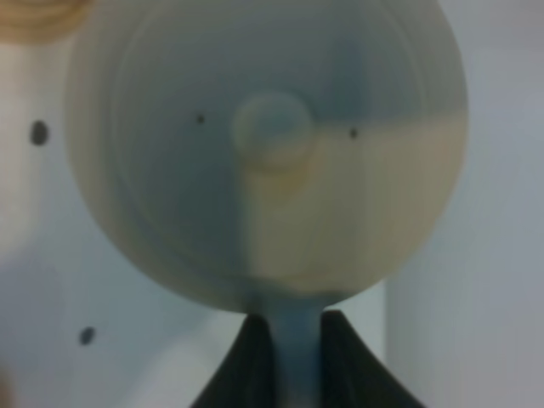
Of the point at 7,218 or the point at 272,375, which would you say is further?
the point at 7,218

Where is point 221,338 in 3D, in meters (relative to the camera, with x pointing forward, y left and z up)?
(0.273, 0.028, -0.070)

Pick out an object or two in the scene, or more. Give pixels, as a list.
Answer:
- brown teapot (268, 153)

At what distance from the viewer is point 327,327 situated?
106mm

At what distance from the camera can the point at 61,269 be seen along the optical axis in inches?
8.19

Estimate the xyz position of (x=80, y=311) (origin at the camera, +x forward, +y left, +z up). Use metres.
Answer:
(0.216, 0.080, -0.044)

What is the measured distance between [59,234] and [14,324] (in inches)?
1.48

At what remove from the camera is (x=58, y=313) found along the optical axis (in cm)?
21.0

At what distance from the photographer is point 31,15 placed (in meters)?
0.183

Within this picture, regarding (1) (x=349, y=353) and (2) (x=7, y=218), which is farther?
(2) (x=7, y=218)

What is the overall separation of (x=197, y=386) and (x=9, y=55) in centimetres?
17.6

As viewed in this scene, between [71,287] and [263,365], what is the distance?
0.470 feet

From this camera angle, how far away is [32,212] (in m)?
0.198

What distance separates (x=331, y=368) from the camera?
9.5 centimetres

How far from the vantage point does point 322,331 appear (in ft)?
0.347

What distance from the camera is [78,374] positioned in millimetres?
219
